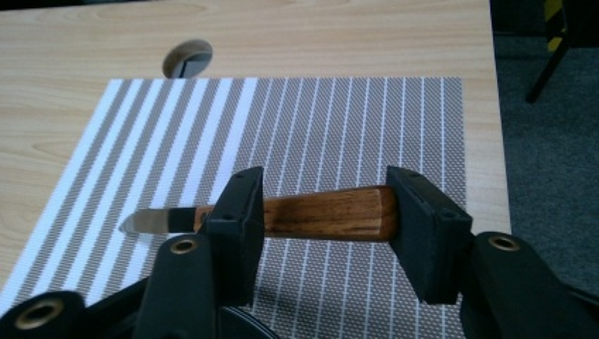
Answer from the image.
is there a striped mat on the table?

yes, there is

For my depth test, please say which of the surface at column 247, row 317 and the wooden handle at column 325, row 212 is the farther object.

surface at column 247, row 317

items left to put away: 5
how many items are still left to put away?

5 items

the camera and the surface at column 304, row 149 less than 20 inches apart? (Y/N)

Y

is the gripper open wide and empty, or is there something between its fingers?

something between its fingers

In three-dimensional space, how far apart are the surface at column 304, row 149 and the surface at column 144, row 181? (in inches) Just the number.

5

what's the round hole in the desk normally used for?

passing cables through

